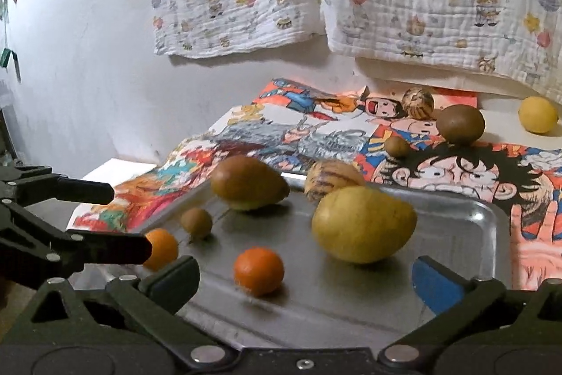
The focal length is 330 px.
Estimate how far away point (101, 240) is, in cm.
15.5
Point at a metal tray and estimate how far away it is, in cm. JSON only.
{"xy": [329, 302], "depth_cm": 20.7}
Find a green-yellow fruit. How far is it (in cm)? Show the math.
Pixel: (359, 224)
Edges: (318, 206), (403, 245)
Size in pixels = sqrt((403 - 318)**2 + (245 - 206)**2) = 94 px
Actual size ~ 6.6 cm
Distance = focal length * actual size / size in pixels = 330 * 6.6 / 94 = 23.2 cm
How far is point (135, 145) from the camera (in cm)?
110.8
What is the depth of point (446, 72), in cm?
49.0
